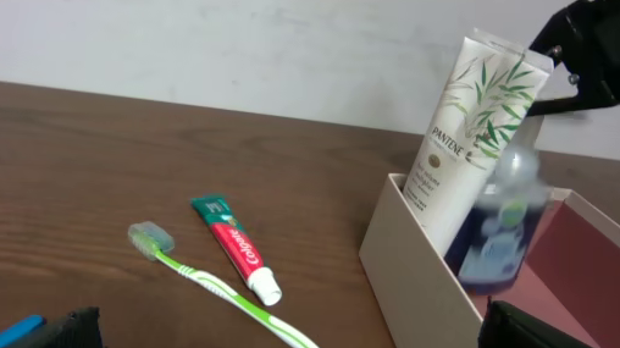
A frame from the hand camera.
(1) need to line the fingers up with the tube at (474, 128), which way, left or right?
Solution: Right
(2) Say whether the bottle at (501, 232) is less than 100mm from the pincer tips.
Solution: No
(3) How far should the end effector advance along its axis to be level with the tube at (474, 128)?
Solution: 170mm
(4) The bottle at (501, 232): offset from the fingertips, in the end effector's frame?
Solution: Right 168mm, down 96mm and forward 187mm
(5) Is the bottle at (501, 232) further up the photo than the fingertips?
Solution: Yes
